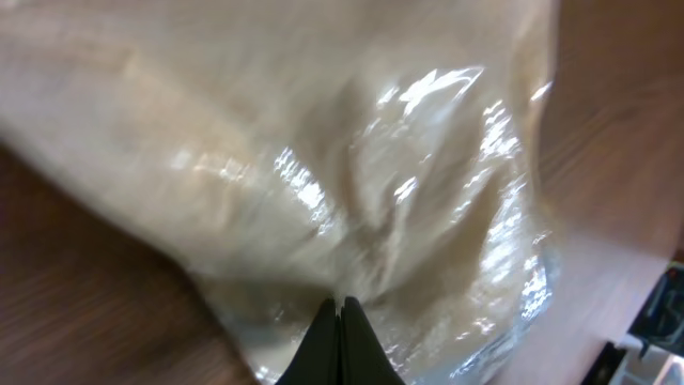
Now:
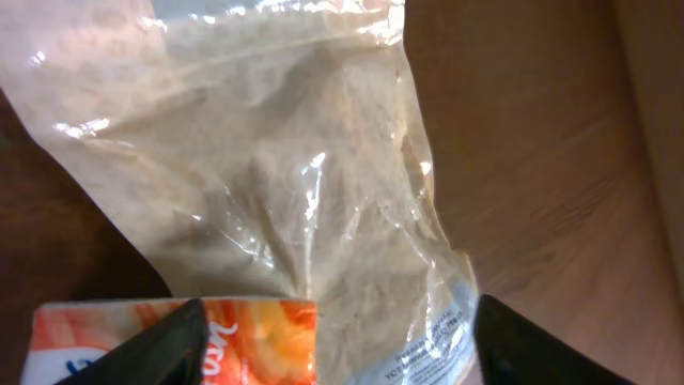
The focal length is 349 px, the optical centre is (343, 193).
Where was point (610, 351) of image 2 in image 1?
[651, 198]
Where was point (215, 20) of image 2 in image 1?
out of view
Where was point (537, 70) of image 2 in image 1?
out of view
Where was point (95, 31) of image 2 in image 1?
out of view
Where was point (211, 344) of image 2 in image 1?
moved
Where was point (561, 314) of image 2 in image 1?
[638, 155]
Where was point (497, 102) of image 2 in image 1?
out of view
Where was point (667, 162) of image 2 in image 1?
out of view
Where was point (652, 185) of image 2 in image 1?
out of view
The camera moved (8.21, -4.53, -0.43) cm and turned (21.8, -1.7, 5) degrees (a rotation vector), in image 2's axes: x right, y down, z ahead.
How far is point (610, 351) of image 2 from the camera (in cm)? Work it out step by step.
In image 1: (651, 198)
Lens distortion: small
Without the rotation = (651, 198) rotated by (-21.8, 1.7, -5) degrees = (697, 309)
Disparity in x = 697 - 610 = 87 px
Pixels from centre = 697 - 343 = 354 px
Depth = (focal length * move right - pixels from centre * move ahead) / disparity = (349 * 8.21 - 354 * (-0.43)) / 87 = (2865.29 - (-152.22)) / 87 = 3017.51 / 87 = 34.7 cm
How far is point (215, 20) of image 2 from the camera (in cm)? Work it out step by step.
In image 1: out of view, so can't triangulate
Estimated depth ≈ 11.7 cm
